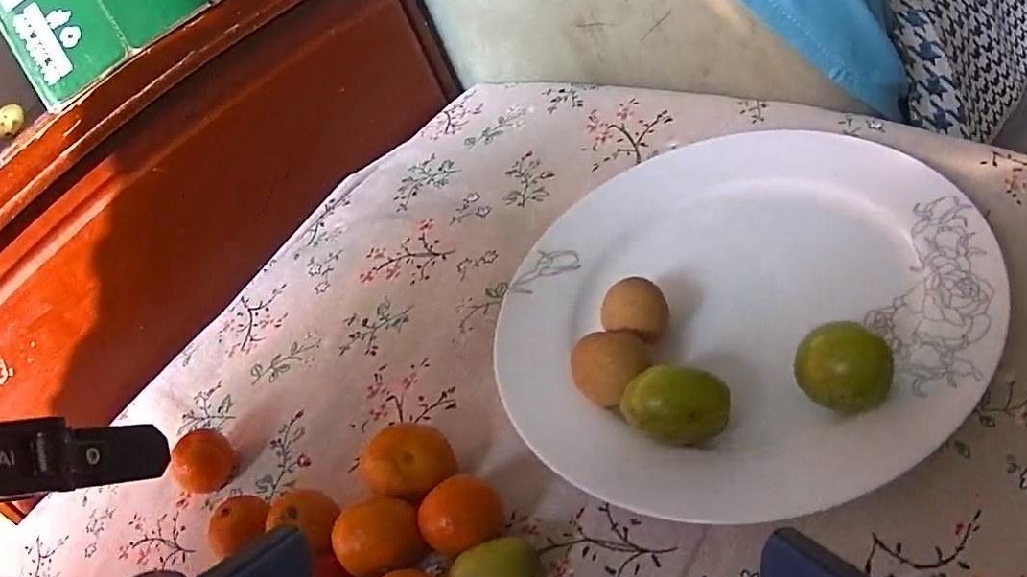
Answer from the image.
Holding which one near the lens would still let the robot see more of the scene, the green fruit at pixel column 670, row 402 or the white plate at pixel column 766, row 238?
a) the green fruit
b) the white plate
a
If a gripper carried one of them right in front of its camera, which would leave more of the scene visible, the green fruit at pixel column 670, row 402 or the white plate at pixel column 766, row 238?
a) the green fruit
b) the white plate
a
